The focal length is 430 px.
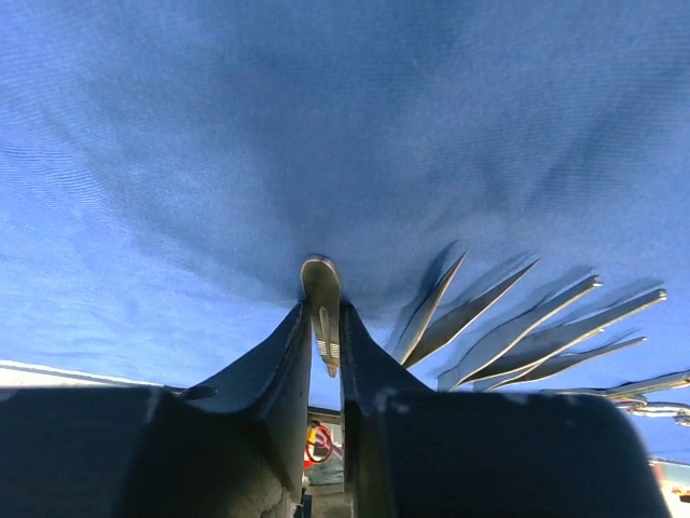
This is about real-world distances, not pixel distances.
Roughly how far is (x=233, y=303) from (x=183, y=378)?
0.185 m

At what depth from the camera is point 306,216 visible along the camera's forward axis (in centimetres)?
9.4

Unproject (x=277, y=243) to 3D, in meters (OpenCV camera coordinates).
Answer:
(-0.016, -0.005, 0.106)

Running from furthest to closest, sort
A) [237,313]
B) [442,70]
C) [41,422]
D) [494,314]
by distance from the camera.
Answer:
[237,313] → [494,314] → [442,70] → [41,422]

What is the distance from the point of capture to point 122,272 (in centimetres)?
13.5

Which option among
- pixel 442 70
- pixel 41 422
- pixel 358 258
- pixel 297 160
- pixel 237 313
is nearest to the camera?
pixel 41 422

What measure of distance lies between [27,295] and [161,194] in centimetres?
12.1

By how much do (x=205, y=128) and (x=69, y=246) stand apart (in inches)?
3.06

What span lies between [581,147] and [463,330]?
91 millimetres

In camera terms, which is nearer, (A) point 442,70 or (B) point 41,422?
(B) point 41,422

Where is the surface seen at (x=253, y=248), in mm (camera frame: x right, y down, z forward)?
(-23, -4, 110)

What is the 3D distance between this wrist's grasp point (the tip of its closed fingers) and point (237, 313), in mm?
36

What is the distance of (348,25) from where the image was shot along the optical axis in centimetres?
5.2

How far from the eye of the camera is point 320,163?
77mm

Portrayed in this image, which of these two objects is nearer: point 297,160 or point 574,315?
point 297,160

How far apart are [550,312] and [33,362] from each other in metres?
0.376

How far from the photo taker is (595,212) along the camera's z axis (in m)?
0.080

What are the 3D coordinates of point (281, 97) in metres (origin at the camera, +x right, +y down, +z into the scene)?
(-0.009, -0.025, 0.064)

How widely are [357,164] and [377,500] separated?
0.179 ft

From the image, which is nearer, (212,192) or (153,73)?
(153,73)

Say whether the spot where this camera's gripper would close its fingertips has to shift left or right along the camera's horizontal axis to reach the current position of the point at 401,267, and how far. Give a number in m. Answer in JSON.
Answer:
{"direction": "right", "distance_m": 0.020}

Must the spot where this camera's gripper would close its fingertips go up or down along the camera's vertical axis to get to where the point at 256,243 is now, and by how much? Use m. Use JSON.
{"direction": "up", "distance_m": 0.022}

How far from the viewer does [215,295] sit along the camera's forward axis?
144mm

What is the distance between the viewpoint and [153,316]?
0.579ft

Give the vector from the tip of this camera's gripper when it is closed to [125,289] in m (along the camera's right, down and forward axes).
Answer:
(-0.072, -0.008, 0.001)

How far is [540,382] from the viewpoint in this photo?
0.201 m

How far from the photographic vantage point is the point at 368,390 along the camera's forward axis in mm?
75
